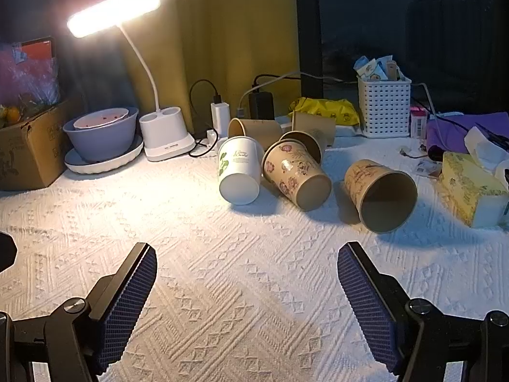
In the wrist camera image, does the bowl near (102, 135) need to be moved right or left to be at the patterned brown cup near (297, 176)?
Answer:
right
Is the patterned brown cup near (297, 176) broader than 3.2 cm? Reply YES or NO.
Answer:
YES
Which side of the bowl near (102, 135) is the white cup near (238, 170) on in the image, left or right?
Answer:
right
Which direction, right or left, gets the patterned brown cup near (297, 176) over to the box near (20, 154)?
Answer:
left
